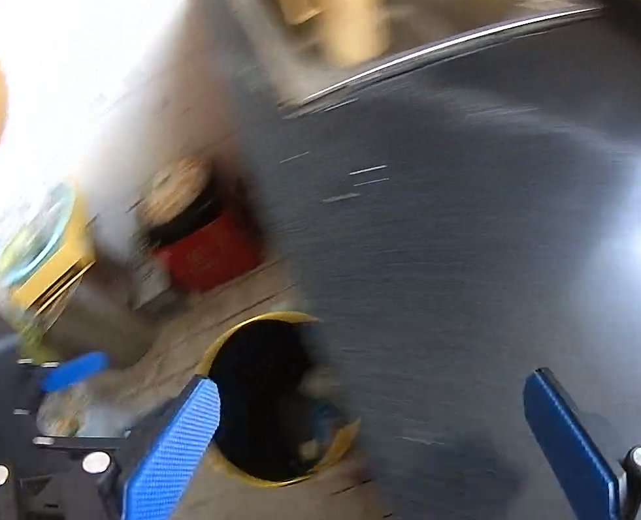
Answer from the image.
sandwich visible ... No
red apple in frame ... No
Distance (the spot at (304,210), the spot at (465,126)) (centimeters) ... 15.2
